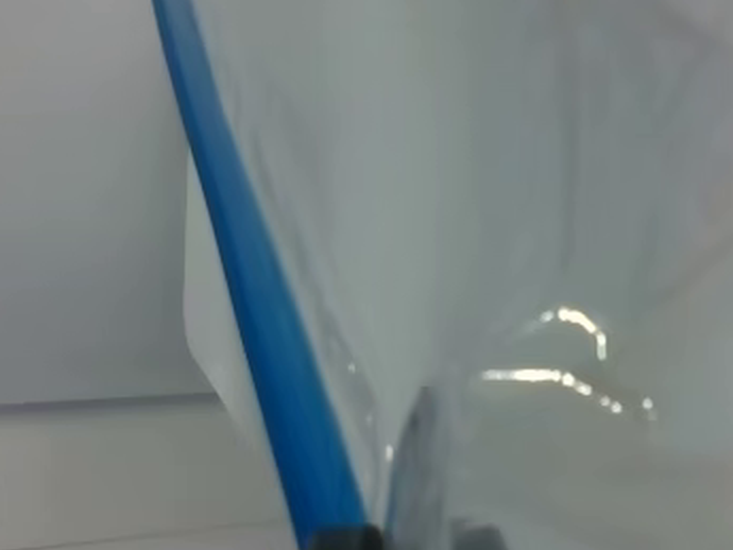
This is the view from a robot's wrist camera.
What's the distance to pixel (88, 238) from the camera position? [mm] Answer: Roughly 892 millimetres.
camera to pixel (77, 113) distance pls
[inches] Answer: Maybe 32.7 inches.
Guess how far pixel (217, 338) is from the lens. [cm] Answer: Roughly 84.8 centimetres from the viewpoint.
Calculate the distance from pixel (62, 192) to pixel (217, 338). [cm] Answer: Around 14.5 centimetres.
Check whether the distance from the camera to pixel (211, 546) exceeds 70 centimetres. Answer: Yes.
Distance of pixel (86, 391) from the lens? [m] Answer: It's about 0.978 metres away.
